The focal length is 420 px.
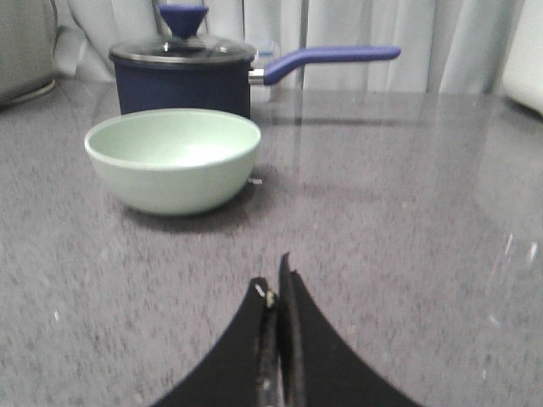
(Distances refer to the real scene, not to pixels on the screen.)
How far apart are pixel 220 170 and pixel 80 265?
0.111 m

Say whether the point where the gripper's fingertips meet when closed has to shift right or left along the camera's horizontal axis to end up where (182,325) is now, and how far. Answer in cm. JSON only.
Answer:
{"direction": "left", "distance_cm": 5.0}

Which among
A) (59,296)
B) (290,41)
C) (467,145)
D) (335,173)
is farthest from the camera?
(290,41)

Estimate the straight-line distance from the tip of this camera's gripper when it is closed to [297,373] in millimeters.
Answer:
46

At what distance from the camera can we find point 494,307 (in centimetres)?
24.6

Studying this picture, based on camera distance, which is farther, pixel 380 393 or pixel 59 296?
pixel 59 296

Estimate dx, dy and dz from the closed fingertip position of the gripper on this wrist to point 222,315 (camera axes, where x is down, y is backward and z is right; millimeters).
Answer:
(36, -119, -29)

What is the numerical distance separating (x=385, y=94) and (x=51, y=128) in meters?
0.518

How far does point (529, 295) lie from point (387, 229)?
0.330 ft

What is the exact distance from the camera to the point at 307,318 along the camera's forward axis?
3.47 inches

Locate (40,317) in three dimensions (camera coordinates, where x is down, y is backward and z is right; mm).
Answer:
(68, -231, -125)

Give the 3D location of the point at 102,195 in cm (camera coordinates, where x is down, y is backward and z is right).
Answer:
(0.2, -36.6, -14.5)

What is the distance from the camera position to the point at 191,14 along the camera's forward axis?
1.531 feet

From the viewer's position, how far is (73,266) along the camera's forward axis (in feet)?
0.895

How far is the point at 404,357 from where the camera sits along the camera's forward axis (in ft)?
0.695

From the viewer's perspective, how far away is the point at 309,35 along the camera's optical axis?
69.2cm

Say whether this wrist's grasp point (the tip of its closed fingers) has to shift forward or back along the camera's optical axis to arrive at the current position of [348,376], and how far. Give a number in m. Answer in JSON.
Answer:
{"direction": "back", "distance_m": 0.048}

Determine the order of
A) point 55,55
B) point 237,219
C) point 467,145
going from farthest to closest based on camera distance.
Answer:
point 55,55, point 467,145, point 237,219

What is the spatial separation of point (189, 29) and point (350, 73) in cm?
35.0

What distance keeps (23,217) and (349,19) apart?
1.863 ft

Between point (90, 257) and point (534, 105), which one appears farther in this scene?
point (534, 105)

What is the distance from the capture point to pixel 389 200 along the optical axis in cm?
36.5

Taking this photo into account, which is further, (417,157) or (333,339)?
(417,157)

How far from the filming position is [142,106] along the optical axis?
46.3 centimetres

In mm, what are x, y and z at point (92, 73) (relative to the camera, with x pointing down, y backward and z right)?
(-226, -792, -331)

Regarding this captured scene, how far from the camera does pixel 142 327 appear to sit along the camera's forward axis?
226mm

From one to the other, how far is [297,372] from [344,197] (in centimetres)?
30.7
